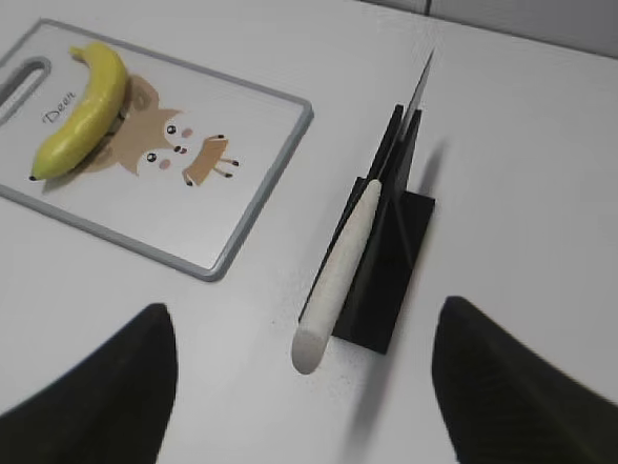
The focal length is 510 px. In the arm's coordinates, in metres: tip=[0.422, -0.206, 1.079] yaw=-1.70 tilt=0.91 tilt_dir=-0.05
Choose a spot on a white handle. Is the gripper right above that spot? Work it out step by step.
White handle: at (327, 299)
Going straight down, the gripper lands at: (340, 450)
Offset right in the image ≈ -0.001 m
Offset up in the image ≈ 0.067 m
Image right, in the arm's axes = (cos(yaw), sin(yaw)) = (cos(-1.70), sin(-1.70)) = (-0.129, -0.992)
Image up, in the arm's axes = (-sin(yaw), cos(yaw)) = (0.992, -0.129)
Move = offset right · image right + offset up · image up = -0.001 · (-0.129, -0.992) + 0.067 · (0.992, -0.129) = (0.067, -0.008) m
Target = tip + move = (0.422, -0.206) + (0.067, -0.008) = (0.489, -0.214) m
Length of the move = √(0.067² + (-0.008)²) = 0.067 m
Lined up (within 0.02 m)? 0.067 ≥ 0.02, so no
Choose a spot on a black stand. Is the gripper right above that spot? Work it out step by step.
Black stand: at (371, 305)
Going straight down, the gripper lands at: (340, 450)
Offset right in the image ≈ 0.032 m
Offset up in the image ≈ 0.113 m
Image right, in the arm's axes = (cos(yaw), sin(yaw)) = (cos(-1.70), sin(-1.70)) = (-0.129, -0.992)
Image up, in the arm's axes = (-sin(yaw), cos(yaw)) = (0.992, -0.129)
Move = offset right · image right + offset up · image up = 0.032 · (-0.129, -0.992) + 0.113 · (0.992, -0.129) = (0.108, -0.046) m
Target = tip + move = (0.422, -0.206) + (0.108, -0.046) = (0.530, -0.252) m
Length of the move = √(0.108² + (-0.046)²) = 0.117 m
Lined up (within 0.02 m)? 0.117 ≥ 0.02, so no
